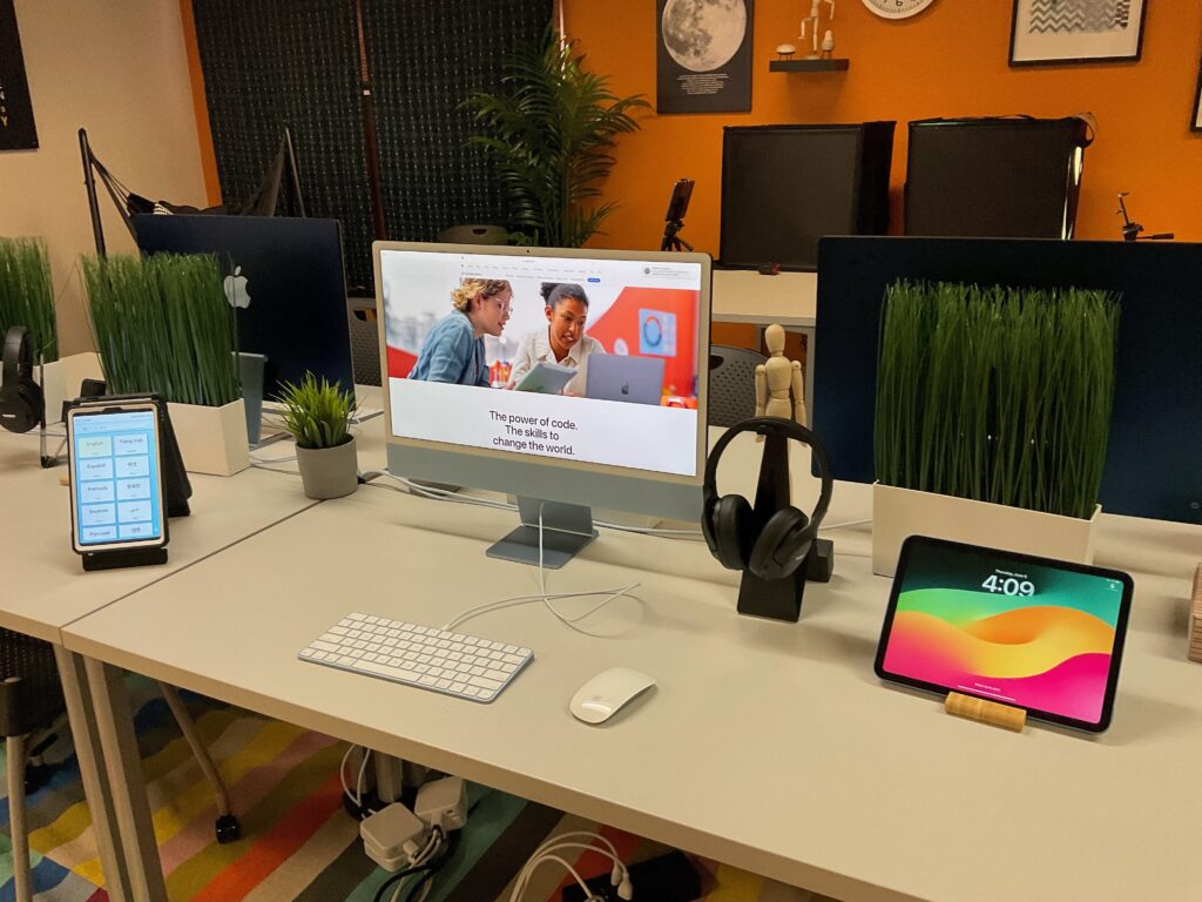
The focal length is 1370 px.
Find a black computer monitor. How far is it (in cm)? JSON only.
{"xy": [272, 287], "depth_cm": 249.9}
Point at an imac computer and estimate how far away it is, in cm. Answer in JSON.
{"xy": [545, 384], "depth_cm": 199.9}
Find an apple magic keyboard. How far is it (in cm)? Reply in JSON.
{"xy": [419, 657], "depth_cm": 177.5}
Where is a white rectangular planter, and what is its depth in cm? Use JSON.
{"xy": [971, 526], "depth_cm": 185.3}
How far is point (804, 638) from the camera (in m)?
1.816
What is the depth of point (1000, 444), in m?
1.820
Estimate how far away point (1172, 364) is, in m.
1.842
